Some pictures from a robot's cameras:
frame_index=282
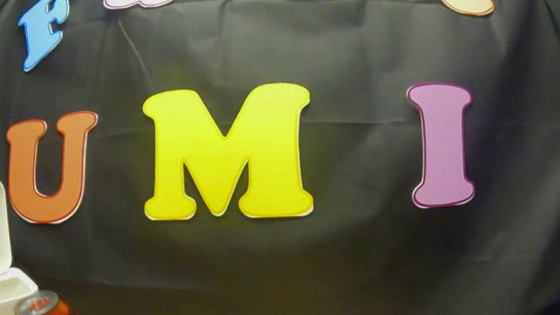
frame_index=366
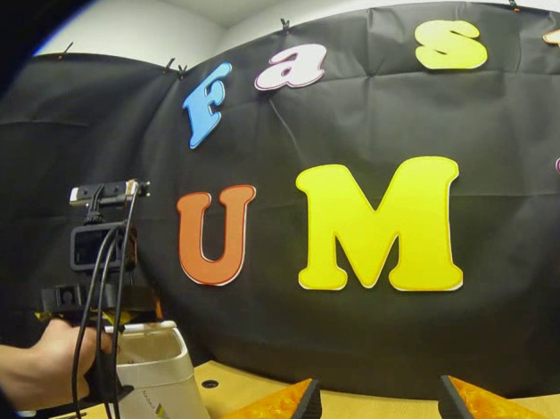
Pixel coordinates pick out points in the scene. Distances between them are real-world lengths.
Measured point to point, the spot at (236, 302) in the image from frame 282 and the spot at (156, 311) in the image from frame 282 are twenty-one centimetres apart.
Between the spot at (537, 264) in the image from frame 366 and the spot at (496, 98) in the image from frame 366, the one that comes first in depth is the spot at (537, 264) in the image from frame 366.
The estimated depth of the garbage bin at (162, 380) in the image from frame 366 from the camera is thirty-six centimetres.
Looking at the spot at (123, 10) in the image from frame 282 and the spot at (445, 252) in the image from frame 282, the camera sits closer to the spot at (445, 252) in the image from frame 282.
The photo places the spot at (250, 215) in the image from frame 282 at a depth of sixty-seven centimetres.
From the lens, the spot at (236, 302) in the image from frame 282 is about sixty-seven centimetres away.
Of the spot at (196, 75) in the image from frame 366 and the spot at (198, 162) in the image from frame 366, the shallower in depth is the spot at (198, 162) in the image from frame 366.
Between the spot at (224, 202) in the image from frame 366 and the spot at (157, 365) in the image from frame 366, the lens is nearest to the spot at (157, 365) in the image from frame 366.
